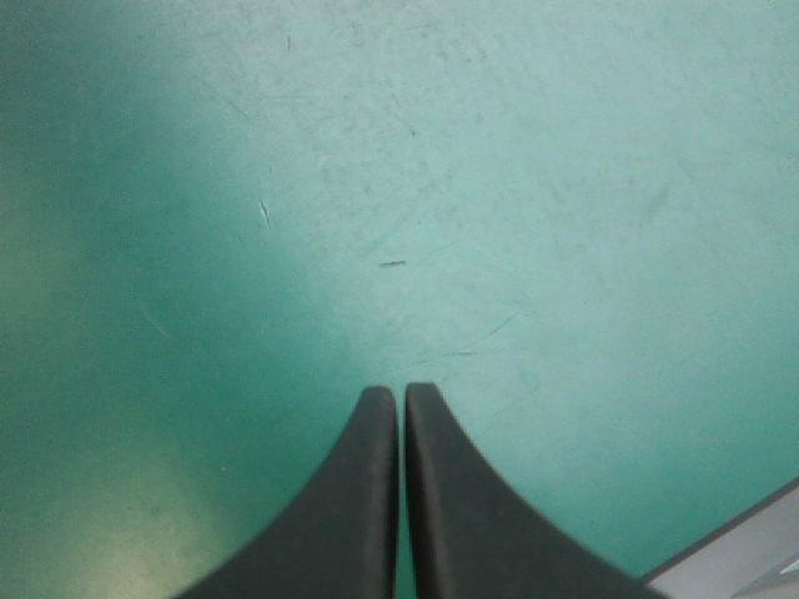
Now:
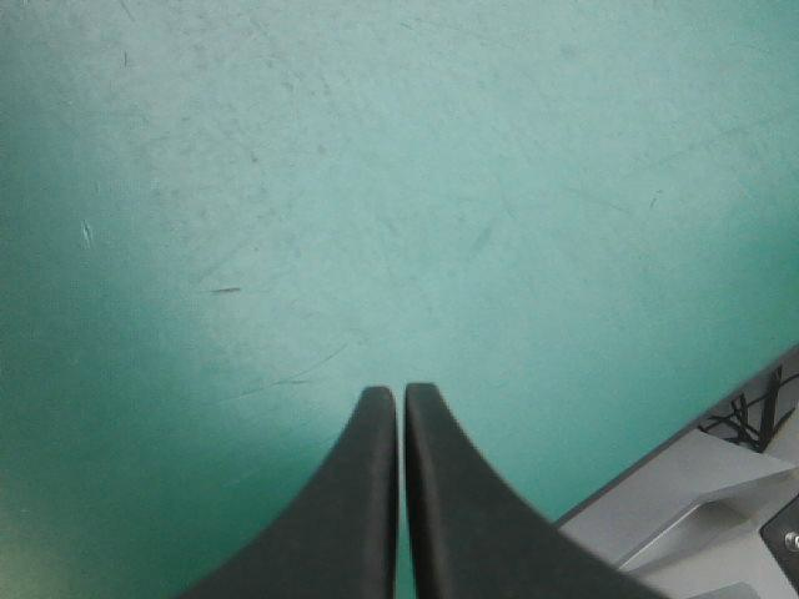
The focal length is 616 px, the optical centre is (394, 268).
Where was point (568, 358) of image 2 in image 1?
[761, 330]
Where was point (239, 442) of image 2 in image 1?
hidden
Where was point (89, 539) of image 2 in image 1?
[280, 499]
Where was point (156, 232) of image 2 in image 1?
[325, 209]
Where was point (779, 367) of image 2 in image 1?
out of view
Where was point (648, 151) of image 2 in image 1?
out of view
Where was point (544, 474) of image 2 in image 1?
[738, 456]
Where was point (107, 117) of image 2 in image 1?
[276, 101]
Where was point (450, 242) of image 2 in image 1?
[620, 207]
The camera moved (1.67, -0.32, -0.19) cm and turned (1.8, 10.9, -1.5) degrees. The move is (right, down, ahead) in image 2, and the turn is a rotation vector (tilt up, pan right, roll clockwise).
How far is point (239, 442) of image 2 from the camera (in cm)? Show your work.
Same point in image 1: hidden, so can't triangulate
Estimated depth ≈ 20.3 cm
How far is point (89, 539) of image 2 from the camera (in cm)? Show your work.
Same point in image 1: (280, 499)
Lens distortion: small
Corrected for the turn = (280, 499) rotated by (-1.8, -10.9, 1.5) degrees = (144, 531)
Disparity in x = 144 - 89 = 55 px
Pixels from centre = 144 - 394 = -250 px
Depth = (focal length · move right - pixels from centre · move ahead) / disparity = (616 · 1.67 - (-250) · (-0.19)) / 55 = (1028.72 - 47.5) / 55 = 981.22 / 55 = 17.8 cm
